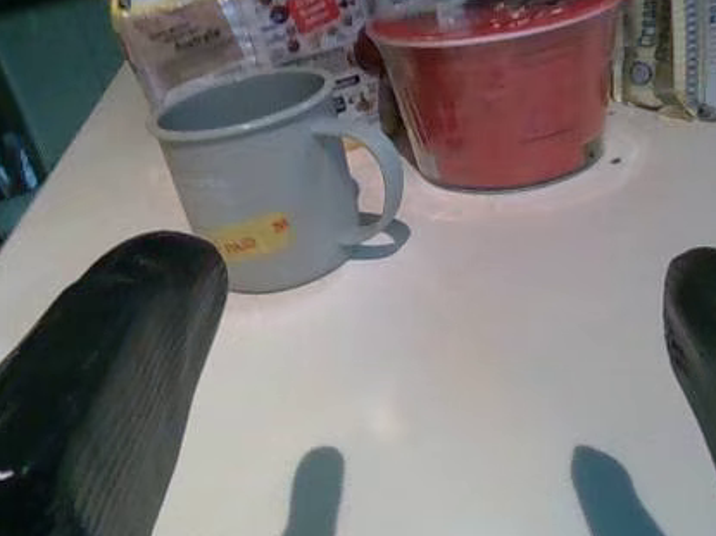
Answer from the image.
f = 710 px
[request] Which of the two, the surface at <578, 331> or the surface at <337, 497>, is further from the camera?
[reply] The surface at <578, 331>.
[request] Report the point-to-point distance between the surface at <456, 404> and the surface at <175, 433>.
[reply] Around 15.2 centimeters.
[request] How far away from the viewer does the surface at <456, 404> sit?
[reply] Around 23.1 centimeters.
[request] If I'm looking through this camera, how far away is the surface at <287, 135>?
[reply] Around 27.7 centimeters.
